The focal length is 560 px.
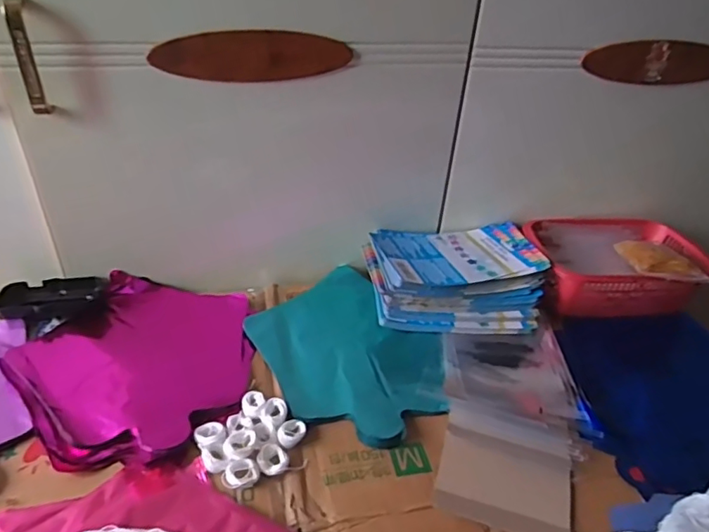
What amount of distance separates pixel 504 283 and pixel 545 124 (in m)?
0.23

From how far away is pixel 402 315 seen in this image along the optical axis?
2.157ft

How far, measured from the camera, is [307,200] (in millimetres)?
731

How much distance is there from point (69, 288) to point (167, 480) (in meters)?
0.30

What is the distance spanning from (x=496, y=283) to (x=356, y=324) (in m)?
0.17

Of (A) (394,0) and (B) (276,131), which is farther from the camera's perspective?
(B) (276,131)

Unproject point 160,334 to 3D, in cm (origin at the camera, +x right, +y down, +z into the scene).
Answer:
(-21.8, 7.7, 63.3)

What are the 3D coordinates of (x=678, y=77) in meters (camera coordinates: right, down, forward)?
(0.409, -0.237, 0.697)

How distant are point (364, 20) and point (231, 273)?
13.74 inches

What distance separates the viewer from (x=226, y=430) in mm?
519

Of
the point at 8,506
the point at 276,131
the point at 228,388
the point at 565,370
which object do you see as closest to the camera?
the point at 8,506

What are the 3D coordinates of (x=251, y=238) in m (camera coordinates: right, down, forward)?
(-0.134, -0.036, 0.731)

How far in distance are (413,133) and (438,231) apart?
14.0 cm

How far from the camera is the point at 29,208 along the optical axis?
2.084 ft

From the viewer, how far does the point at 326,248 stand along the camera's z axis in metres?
0.74

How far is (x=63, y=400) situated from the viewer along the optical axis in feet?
1.75

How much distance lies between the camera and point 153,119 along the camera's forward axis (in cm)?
65.7

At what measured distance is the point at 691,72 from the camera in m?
0.69

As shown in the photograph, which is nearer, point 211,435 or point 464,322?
point 211,435

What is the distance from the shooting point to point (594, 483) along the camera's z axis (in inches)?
20.13

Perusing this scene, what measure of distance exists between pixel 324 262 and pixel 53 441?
370mm

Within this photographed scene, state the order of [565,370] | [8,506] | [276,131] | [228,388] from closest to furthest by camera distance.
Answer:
[8,506] → [228,388] → [565,370] → [276,131]
